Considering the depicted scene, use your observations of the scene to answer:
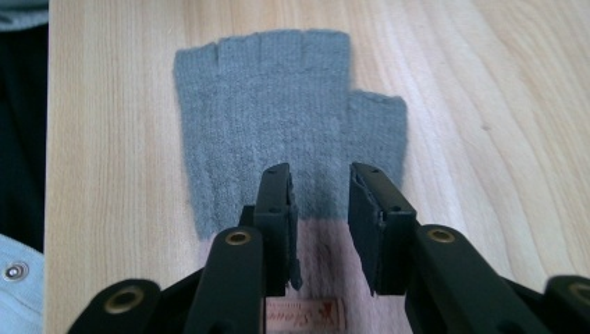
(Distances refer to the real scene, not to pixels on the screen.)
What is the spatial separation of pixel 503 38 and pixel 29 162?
0.280 m

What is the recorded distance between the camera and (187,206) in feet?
0.502

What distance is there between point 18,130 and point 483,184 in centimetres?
26.8

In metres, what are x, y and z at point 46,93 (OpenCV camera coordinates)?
(-0.157, -0.046, 0.190)

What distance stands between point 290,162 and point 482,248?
10.0cm

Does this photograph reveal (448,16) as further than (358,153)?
Yes

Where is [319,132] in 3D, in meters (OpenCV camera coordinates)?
(0.012, -0.017, 0.149)

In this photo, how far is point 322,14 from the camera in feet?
0.563

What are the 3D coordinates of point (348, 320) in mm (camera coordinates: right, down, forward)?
(24, 70, 136)

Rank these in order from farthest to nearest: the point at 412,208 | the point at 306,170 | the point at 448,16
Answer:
the point at 448,16 → the point at 306,170 → the point at 412,208

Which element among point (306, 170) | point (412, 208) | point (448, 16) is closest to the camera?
point (412, 208)

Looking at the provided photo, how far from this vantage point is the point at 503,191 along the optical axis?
0.485 ft

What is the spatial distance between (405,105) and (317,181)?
2.49 inches

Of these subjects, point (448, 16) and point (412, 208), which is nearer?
point (412, 208)

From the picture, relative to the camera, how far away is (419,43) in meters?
0.165

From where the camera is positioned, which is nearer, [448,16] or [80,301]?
[80,301]

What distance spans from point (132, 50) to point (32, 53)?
0.082 m

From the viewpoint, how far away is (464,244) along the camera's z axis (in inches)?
2.60

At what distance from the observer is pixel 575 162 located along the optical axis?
0.490 ft

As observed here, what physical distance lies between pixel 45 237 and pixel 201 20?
0.143 m

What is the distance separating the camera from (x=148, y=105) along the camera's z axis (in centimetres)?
16.6

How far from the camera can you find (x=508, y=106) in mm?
156

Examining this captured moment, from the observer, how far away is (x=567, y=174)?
0.486ft
